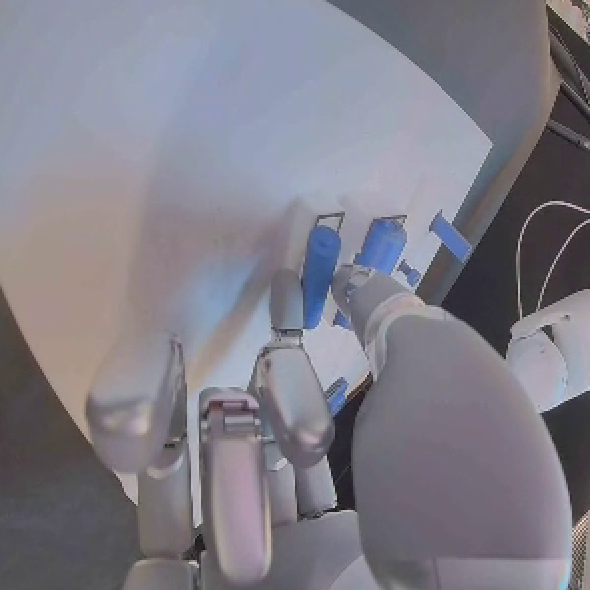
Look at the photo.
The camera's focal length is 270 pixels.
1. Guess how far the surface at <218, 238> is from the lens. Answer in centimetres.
10.4 cm
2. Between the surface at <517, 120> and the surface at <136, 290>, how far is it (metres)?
0.442 m
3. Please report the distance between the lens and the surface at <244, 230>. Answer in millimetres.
111 mm
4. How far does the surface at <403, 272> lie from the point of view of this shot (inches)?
9.5 in
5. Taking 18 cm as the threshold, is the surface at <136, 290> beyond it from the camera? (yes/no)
no
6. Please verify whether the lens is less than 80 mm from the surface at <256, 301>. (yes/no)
no
